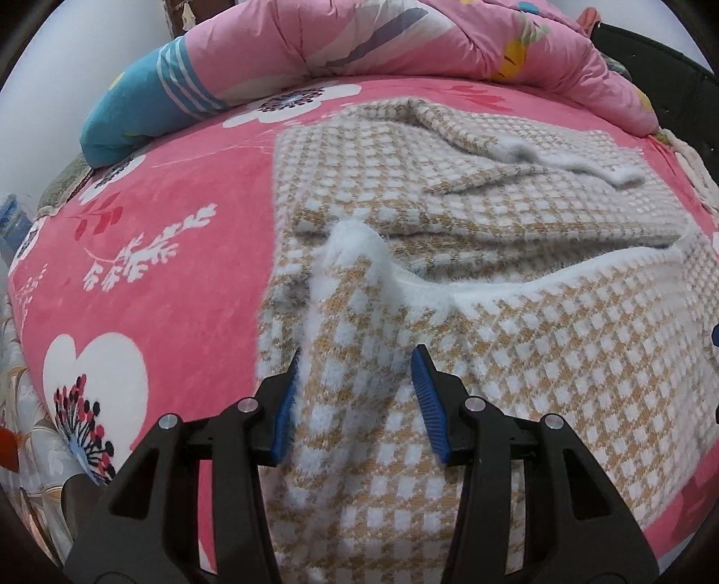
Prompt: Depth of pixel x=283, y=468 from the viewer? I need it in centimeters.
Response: Roughly 7.9 centimeters.

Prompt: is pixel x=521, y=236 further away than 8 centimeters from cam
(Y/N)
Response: Y.

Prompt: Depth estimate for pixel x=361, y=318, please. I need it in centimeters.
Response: Roughly 9.9 centimeters.

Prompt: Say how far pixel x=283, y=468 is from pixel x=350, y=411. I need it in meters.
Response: Roughly 0.033 meters.

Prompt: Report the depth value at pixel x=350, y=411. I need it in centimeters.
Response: Roughly 9.0 centimeters.

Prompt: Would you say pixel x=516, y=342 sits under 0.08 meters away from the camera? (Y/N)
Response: N.

